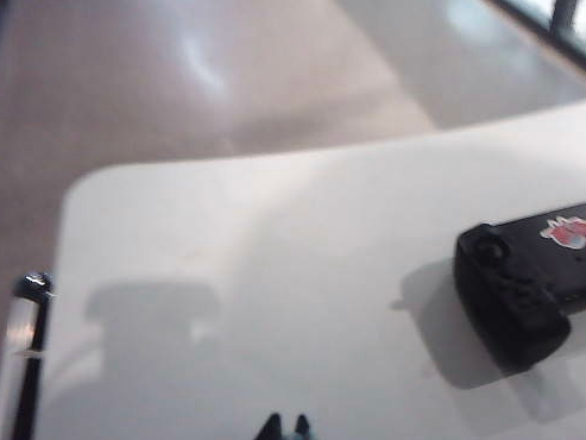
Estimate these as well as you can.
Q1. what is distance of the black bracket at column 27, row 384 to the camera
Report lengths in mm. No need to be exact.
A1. approx. 425mm

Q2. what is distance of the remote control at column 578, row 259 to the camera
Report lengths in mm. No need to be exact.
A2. approx. 389mm

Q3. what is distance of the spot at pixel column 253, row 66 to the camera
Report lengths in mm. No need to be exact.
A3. approx. 2250mm

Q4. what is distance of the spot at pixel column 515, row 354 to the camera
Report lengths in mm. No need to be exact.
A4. approx. 348mm

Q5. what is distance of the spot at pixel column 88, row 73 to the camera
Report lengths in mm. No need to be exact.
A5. approx. 2273mm

